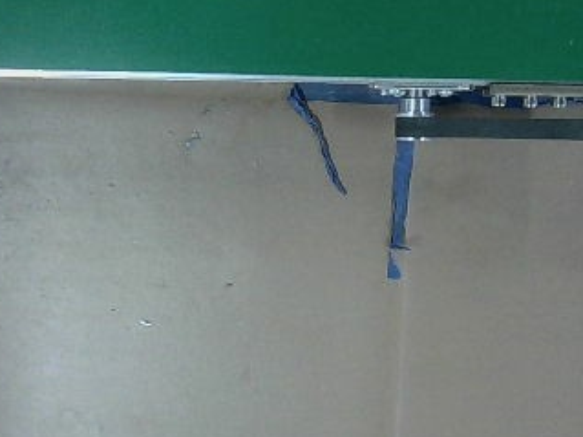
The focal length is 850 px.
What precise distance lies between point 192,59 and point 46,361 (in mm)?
206

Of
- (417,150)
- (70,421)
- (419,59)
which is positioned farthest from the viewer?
(70,421)

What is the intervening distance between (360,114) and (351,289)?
9.8 cm

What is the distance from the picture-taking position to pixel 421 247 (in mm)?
470

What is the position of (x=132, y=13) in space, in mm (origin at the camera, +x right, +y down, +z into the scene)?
(-74, -96, 401)

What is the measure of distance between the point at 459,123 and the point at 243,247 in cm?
14.2

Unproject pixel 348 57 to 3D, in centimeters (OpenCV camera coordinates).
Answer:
(2.6, -7.5, 39.4)

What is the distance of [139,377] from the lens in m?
0.491

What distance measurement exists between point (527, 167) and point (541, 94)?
8.3cm

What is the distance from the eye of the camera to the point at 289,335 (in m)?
0.481

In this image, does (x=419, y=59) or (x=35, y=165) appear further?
(x=35, y=165)

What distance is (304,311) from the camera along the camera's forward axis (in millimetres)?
479

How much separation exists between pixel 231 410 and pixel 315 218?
0.395ft

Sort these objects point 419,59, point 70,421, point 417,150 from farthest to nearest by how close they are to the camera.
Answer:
point 70,421 > point 417,150 > point 419,59

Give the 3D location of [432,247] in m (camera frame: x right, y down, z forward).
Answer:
(0.078, 0.016, 0.469)

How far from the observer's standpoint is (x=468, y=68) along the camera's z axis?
390 millimetres

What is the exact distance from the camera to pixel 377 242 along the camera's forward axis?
18.56 inches

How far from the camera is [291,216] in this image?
0.474 meters

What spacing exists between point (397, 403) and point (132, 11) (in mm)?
254

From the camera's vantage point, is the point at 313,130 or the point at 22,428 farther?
the point at 22,428

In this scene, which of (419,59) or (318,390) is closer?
(419,59)

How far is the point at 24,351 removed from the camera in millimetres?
495

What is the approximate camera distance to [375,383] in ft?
1.573
